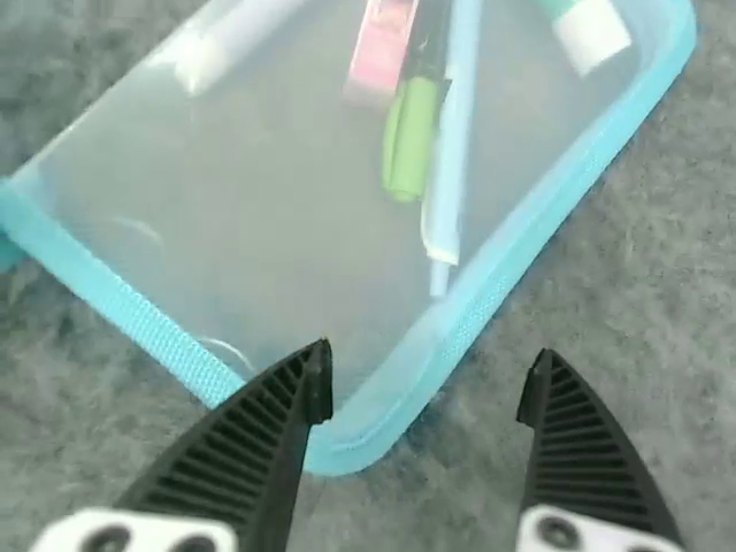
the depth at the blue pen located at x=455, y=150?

0.183 m.

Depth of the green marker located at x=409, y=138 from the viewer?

0.181 m.

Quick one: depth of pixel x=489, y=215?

0.182 m.

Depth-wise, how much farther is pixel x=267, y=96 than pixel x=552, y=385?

0.059 m.

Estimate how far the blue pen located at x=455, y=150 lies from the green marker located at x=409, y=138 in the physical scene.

0.017 m.

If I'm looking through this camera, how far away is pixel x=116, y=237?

0.160 m.

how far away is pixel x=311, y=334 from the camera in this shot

0.167 m.

